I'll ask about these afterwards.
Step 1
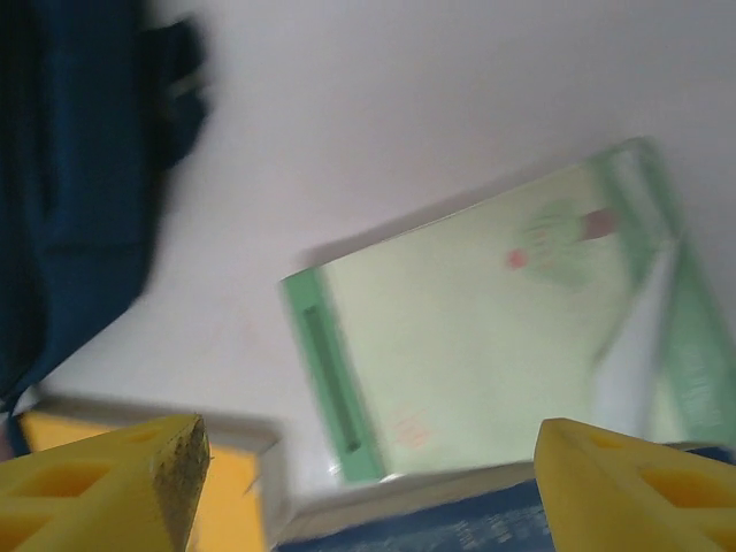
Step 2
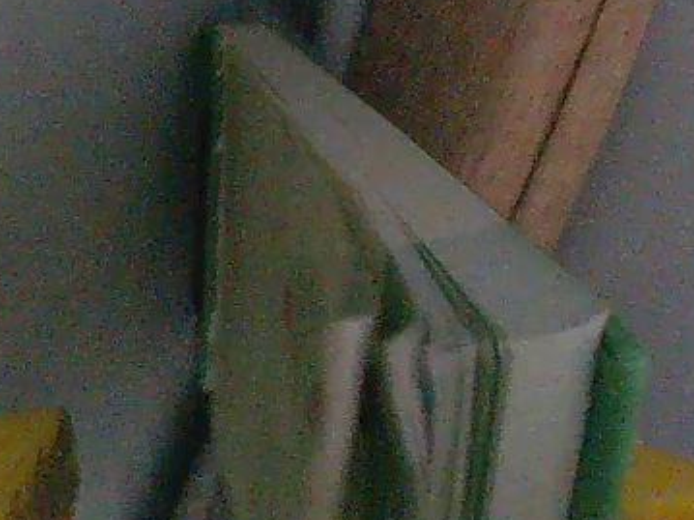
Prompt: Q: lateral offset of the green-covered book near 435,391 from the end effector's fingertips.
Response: 1.2 centimeters to the right

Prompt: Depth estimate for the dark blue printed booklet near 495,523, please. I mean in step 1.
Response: Approximately 16.7 centimeters

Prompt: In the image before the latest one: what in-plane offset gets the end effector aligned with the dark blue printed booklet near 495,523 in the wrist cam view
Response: 4.6 centimeters to the right, 8.5 centimeters down

